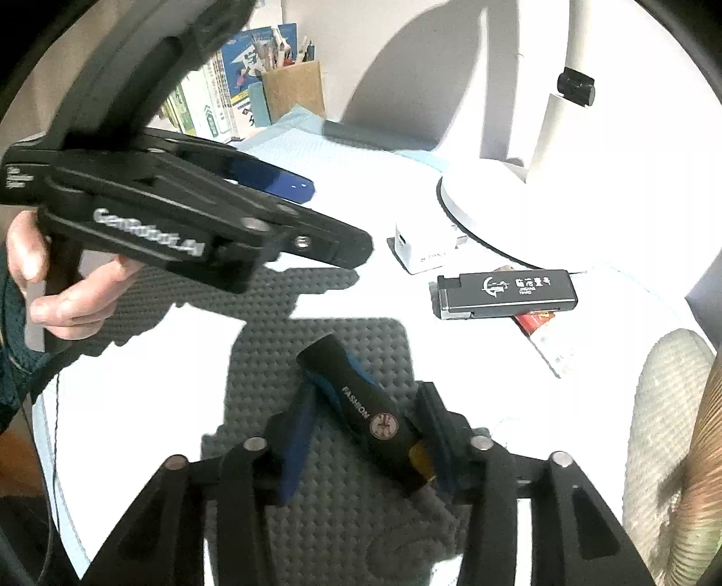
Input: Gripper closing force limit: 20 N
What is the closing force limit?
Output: 20 N
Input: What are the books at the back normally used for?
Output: Reading
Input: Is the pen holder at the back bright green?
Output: No, the pen holder is brown.
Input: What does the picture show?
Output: A gripper is positioned around a dark cylindrical object on a brightly lit table, with a second hand-held gripper, a black rectangular case and a white lamp-like stand nearby.
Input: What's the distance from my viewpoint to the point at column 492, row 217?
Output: roughly 17.8cm
